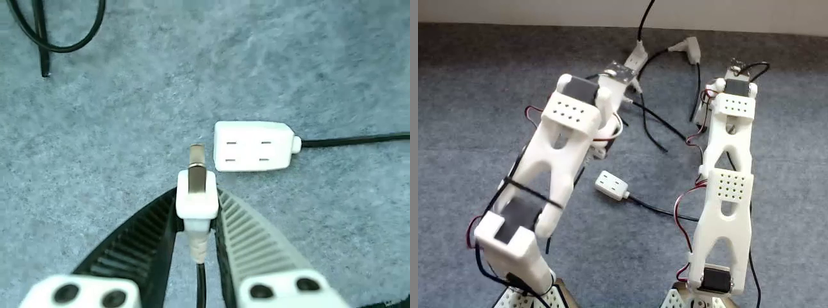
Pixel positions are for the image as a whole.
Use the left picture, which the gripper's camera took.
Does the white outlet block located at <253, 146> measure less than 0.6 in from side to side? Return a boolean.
false
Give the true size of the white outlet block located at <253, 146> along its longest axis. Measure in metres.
around 0.06 m
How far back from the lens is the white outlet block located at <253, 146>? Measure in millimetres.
around 179 mm
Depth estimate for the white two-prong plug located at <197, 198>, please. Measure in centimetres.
around 12 cm
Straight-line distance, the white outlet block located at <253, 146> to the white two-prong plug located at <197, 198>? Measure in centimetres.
around 7 cm
